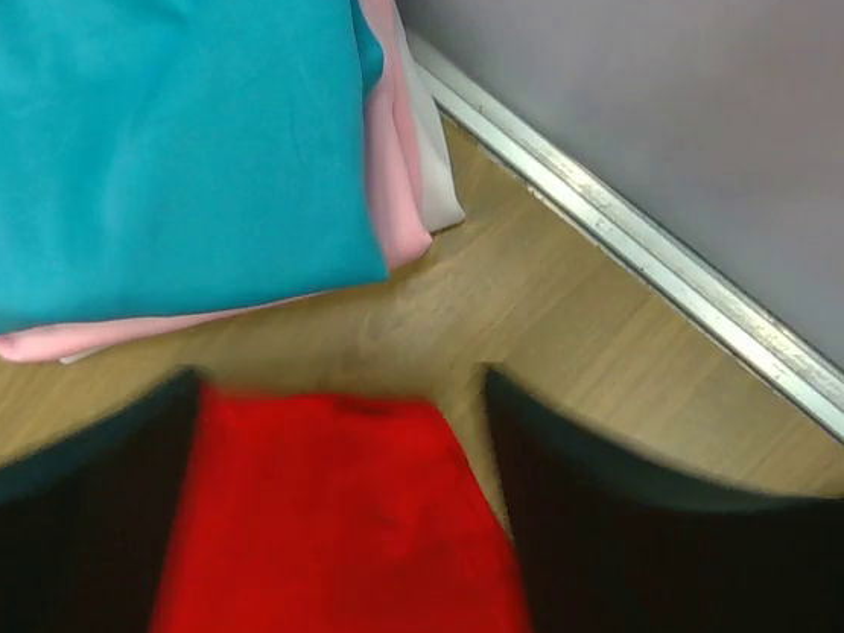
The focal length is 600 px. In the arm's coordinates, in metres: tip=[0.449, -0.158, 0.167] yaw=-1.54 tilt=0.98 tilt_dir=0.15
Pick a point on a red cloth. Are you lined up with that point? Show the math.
Red cloth: pixel (338, 536)
Spot straight below the gripper: (402, 368)
Gap right in the picture ≈ -0.030 m
Gap up in the picture ≈ -0.078 m
Picture right, in the arm's axes = (cos(yaw), sin(yaw)) = (cos(-1.54), sin(-1.54)) = (0.031, -1.000)
Picture up, in the arm's axes = (-sin(yaw), cos(yaw)) = (1.000, 0.031)
Move = gap right * picture right + gap up * picture up = -0.030 * (0.031, -1.000) + (-0.078) * (1.000, 0.031) = (-0.079, 0.028) m
Goal = tip + move = (0.449, -0.158) + (-0.079, 0.028) = (0.370, -0.130) m
Length of the move = sqrt((-0.079)^2 + 0.028^2) = 0.084 m
Lined up (within 0.02 m)? 0.084 >= 0.02, so no
